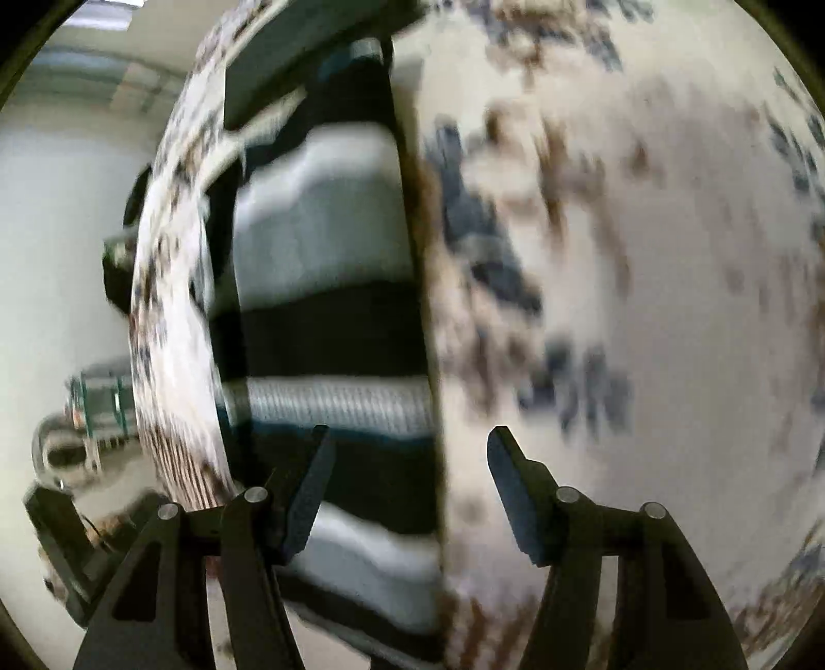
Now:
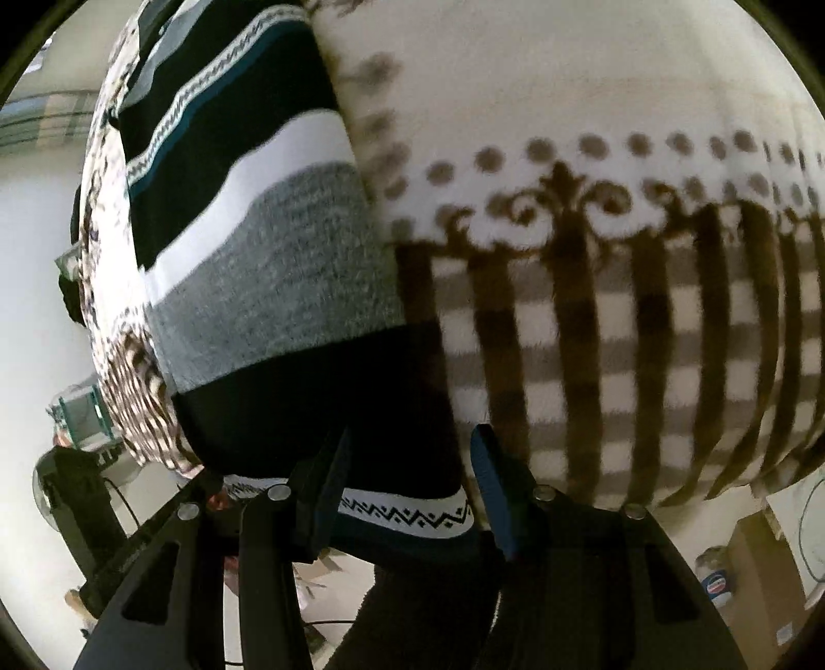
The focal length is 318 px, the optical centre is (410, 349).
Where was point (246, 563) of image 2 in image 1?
on the gripper
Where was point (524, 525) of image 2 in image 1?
on the gripper
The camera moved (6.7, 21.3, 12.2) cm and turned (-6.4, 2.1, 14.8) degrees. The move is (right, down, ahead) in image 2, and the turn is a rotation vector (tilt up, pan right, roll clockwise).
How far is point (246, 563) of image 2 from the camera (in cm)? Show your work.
Match in image 1: it moves with the camera, so can't triangulate
Estimated depth ≈ 4.7 cm
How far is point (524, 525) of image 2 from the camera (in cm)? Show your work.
Match in image 1: it moves with the camera, so can't triangulate
Estimated depth ≈ 6.6 cm
